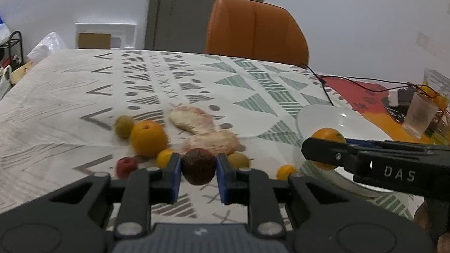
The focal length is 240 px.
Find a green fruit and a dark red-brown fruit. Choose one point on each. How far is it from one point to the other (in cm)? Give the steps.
Green fruit: at (124, 126), depth ≈ 26.8 cm
Dark red-brown fruit: at (198, 166), depth ≈ 13.7 cm
Difference in the image plane ≈ 8.8 cm
Depth difference = 26.8 − 13.7 = 13.1 cm
Total distance = √(difference in the image plane² + depth difference²) = √(8.8² + 13.1²) = 15.8 cm
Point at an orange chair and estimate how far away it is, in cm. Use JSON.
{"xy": [256, 30], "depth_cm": 89.9}
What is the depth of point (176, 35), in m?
1.733
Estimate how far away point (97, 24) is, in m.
1.512
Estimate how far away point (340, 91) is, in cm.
58.3
